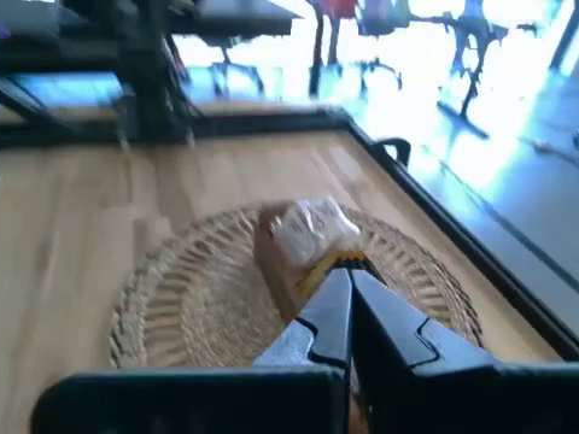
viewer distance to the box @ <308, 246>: 40 cm.
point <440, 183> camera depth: 241 cm.
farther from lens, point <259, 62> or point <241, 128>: Point <259, 62>.
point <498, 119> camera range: 328 cm.
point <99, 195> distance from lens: 56 cm.
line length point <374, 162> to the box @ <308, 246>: 35 cm.
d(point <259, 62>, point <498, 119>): 210 cm.
